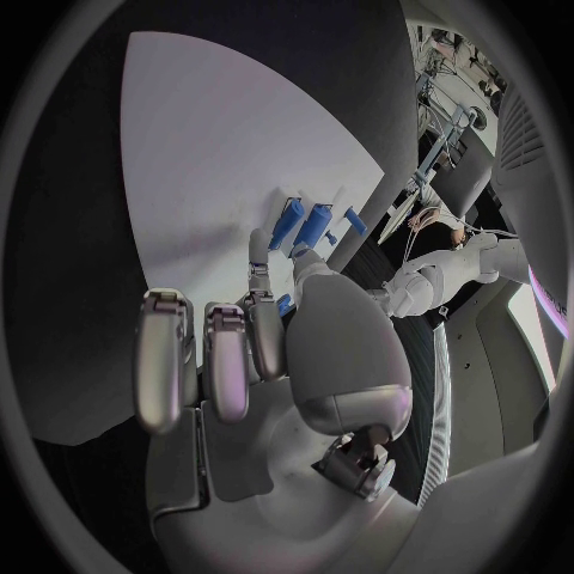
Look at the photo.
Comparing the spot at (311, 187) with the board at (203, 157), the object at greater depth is the spot at (311, 187).
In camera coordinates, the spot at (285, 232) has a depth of 0.147 meters.
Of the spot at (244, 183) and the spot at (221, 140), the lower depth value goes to the spot at (221, 140).
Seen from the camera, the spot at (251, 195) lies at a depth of 0.117 meters.
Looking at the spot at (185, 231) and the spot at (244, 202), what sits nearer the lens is the spot at (185, 231).
